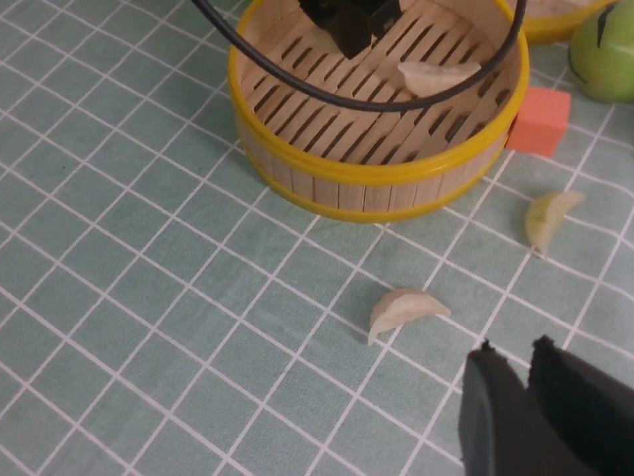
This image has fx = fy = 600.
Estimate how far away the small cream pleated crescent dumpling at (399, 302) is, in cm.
41.1
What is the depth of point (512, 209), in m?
0.452
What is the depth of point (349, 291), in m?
0.432
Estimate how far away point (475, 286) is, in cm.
42.5
